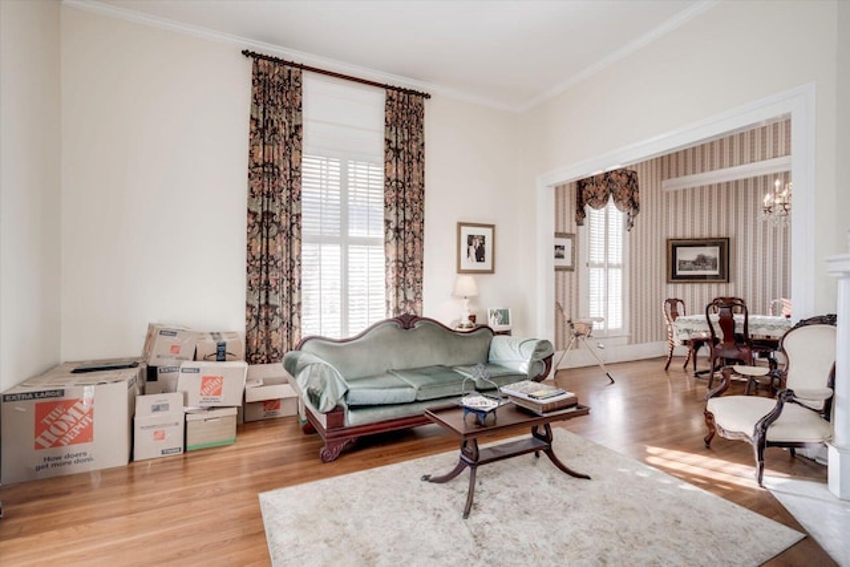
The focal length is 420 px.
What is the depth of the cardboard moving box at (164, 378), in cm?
362.5
